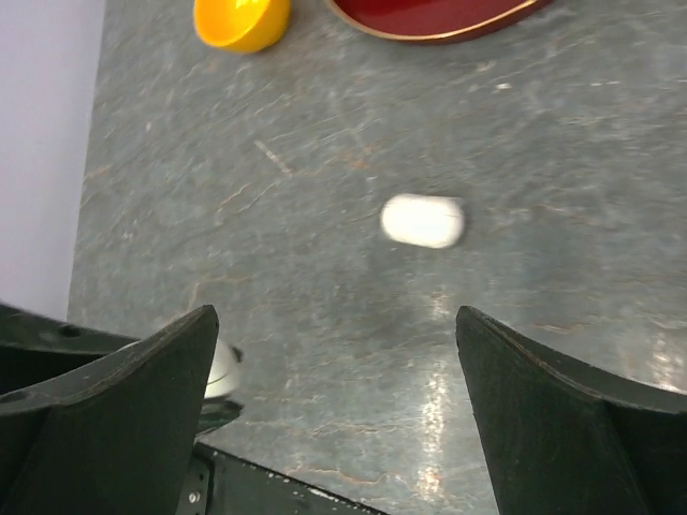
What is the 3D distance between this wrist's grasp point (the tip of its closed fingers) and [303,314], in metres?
0.26

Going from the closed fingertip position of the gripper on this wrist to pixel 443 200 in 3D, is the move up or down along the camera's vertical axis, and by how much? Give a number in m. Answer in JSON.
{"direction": "up", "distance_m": 0.066}

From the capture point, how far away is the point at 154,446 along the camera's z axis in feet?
0.33

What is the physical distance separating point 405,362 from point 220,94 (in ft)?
1.22

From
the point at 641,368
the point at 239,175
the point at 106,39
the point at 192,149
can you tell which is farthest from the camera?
the point at 106,39

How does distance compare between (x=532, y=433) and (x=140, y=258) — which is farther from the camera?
(x=140, y=258)

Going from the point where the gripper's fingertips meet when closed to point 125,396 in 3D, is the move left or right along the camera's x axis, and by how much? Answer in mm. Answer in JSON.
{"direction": "left", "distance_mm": 43}

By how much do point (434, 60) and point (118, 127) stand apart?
466mm

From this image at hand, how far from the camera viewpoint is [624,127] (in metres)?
0.28

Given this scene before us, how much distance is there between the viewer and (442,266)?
13.36 inches

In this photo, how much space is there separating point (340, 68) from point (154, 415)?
38.6 cm

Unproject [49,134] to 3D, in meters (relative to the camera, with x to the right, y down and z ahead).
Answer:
(-0.463, -0.197, 0.659)

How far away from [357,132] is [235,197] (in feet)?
0.52

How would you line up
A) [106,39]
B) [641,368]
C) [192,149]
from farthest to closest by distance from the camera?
1. [106,39]
2. [192,149]
3. [641,368]

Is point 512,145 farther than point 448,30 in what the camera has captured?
No

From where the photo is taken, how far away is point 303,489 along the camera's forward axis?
381 mm

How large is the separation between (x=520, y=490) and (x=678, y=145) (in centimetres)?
27.7

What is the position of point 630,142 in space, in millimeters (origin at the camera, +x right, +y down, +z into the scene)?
(197, -79, 282)

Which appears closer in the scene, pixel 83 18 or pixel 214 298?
pixel 214 298

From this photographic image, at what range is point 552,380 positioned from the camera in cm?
8.3

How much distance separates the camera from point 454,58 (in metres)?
0.35

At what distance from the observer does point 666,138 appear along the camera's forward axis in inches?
10.73

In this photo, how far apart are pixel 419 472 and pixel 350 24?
0.39 meters

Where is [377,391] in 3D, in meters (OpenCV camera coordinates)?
(0.031, 0.113, 0.357)

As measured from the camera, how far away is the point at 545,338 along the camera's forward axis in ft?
0.97

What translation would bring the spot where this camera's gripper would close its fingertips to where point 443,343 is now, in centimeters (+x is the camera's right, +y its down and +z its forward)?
(8.3, 4.7, 18.4)

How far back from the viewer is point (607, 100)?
0.957 ft
